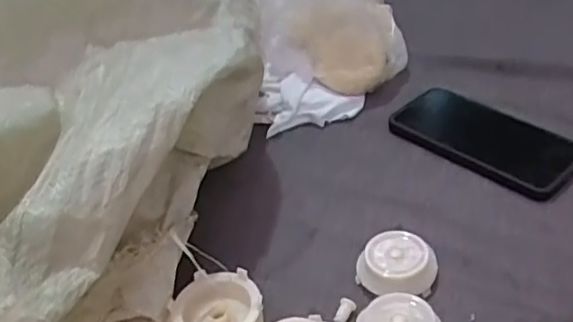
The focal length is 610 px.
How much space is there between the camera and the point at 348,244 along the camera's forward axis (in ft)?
1.493

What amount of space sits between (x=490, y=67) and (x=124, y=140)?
1.401 feet

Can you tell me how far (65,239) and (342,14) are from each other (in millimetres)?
372

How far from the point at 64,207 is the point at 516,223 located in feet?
1.029

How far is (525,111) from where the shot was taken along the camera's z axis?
0.559 m

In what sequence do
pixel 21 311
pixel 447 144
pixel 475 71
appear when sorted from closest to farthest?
pixel 21 311
pixel 447 144
pixel 475 71

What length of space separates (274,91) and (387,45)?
0.427 feet

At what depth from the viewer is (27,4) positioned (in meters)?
0.402

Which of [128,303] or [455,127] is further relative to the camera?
[455,127]

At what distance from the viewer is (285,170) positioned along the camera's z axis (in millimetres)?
532

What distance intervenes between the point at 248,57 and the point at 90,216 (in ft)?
0.575

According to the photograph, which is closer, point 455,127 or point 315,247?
point 315,247

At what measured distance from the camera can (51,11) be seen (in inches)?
16.12

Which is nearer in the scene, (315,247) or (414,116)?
(315,247)

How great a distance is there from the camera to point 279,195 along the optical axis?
0.512m

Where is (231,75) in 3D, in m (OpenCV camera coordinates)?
(-0.039, -0.061, 0.444)

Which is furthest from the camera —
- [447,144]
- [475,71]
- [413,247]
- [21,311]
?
[475,71]

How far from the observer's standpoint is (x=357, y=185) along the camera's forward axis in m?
0.506

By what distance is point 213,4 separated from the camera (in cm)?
46.0

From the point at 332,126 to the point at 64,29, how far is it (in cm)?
26.2

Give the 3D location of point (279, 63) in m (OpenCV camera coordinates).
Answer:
(-0.006, -0.100, 0.633)

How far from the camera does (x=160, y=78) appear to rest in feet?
1.308

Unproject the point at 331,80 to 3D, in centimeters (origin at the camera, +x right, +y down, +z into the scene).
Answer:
(4.6, -8.2, 61.7)
